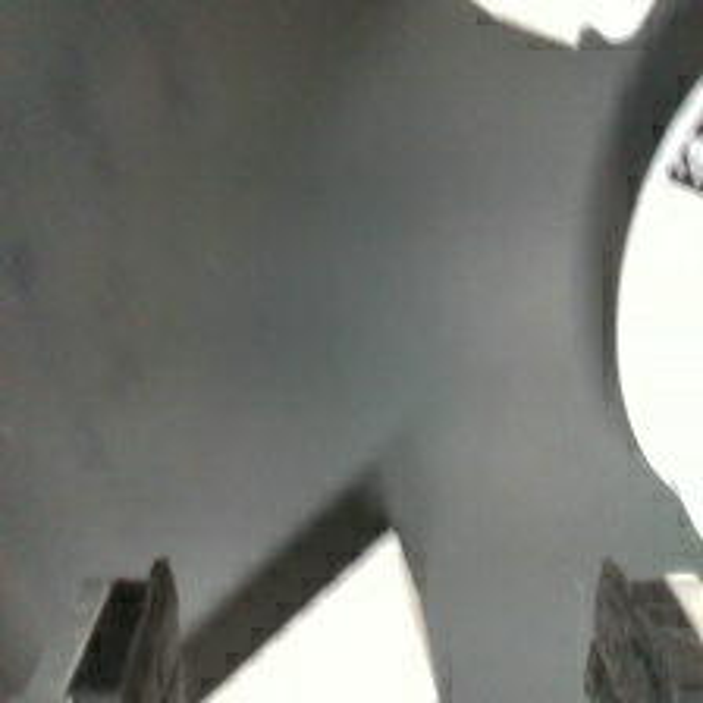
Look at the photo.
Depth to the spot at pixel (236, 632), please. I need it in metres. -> 0.187 m
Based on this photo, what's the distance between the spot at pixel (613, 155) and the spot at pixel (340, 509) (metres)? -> 0.115 m
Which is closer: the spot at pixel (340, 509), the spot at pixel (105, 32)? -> the spot at pixel (105, 32)
